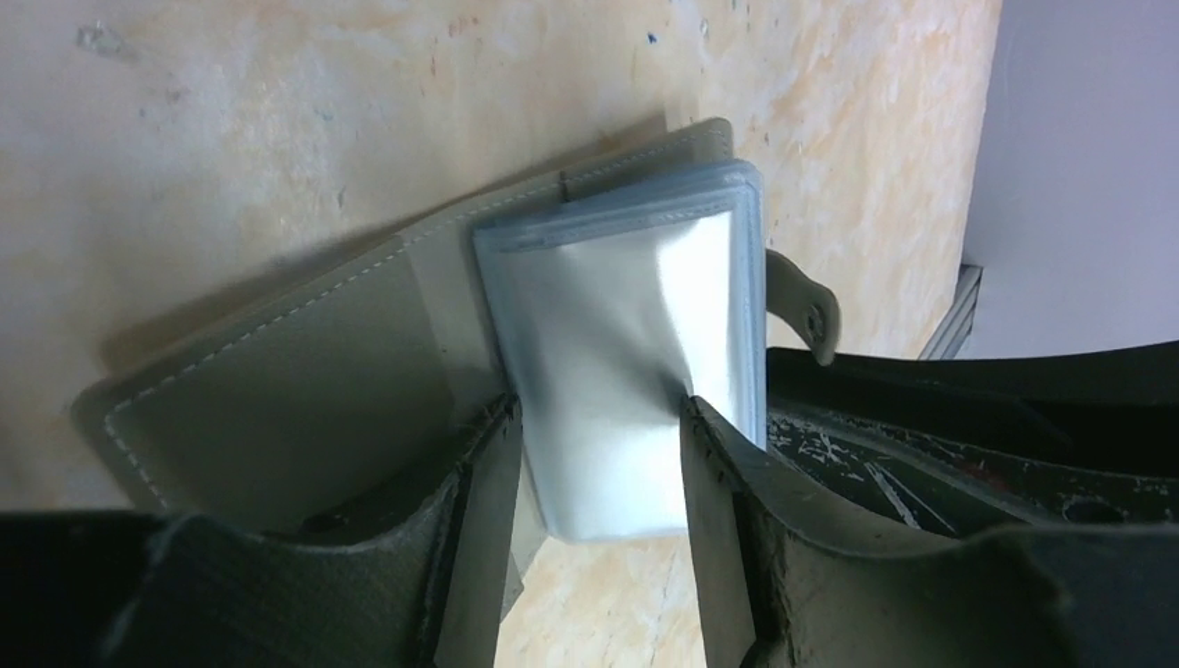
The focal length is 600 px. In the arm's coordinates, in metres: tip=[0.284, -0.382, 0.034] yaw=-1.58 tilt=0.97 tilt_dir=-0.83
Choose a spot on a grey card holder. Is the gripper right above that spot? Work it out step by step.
Grey card holder: pixel (305, 397)
Spot straight below the gripper: (599, 411)
Offset right in the picture ≈ -0.062 m
Offset up in the picture ≈ 0.017 m
Picture right, in the arm's axes = (cos(yaw), sin(yaw)) = (cos(-1.58), sin(-1.58)) = (-0.009, -1.000)
Picture up, in the arm's axes = (-sin(yaw), cos(yaw)) = (1.000, -0.009)
Move = offset right · picture right + offset up · picture up = -0.062 · (-0.009, -1.000) + 0.017 · (1.000, -0.009) = (0.018, 0.062) m
Goal = tip + move = (0.284, -0.382) + (0.018, 0.062) = (0.302, -0.320) m
Distance to move = √(0.018² + 0.062²) = 0.065 m
Lined up (within 0.02 m)? 0.065 ≥ 0.02, so no
